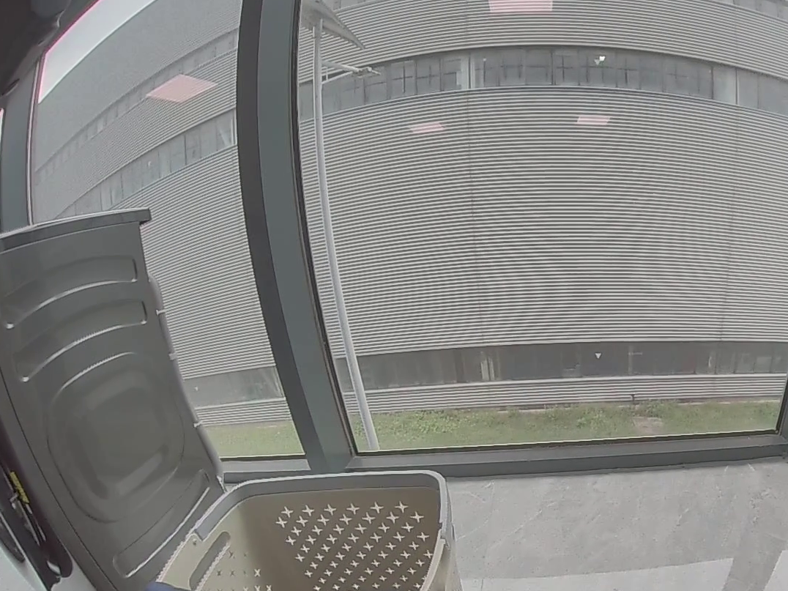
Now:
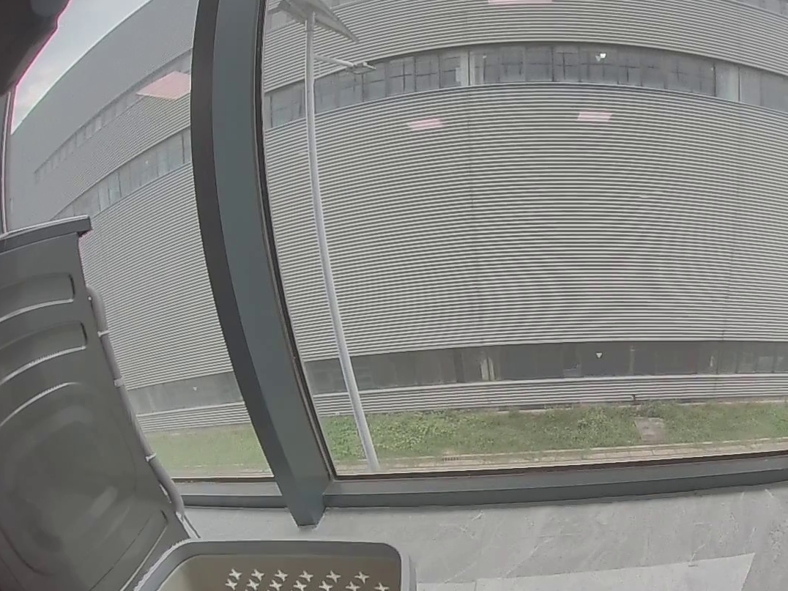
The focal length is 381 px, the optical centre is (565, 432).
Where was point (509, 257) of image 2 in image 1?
[517, 256]
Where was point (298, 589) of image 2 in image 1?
[343, 523]
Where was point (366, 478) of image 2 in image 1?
[387, 454]
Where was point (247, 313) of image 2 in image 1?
[286, 302]
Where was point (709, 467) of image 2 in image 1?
[695, 444]
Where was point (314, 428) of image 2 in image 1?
[340, 413]
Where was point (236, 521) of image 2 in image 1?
hidden
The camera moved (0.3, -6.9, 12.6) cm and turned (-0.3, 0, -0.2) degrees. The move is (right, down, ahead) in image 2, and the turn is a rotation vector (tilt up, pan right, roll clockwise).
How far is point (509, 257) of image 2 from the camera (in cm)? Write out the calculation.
Same point in image 1: (517, 256)
Lens distortion: too large to triangulate
Estimated depth: about 80.1 cm
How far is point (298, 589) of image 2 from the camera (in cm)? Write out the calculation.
Same point in image 1: (343, 523)
Lens distortion: too large to triangulate
Estimated depth: about 42.4 cm
